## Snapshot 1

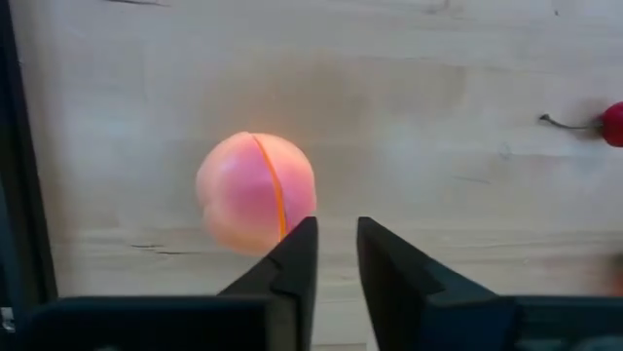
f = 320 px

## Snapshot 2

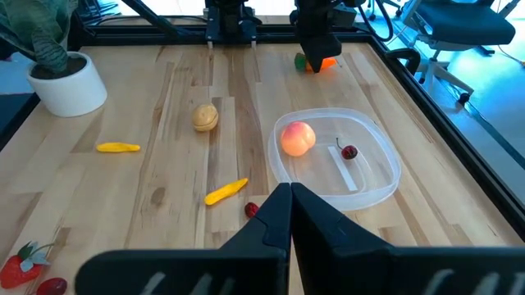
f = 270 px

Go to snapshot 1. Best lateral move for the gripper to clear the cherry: left.
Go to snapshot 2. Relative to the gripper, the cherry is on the right.
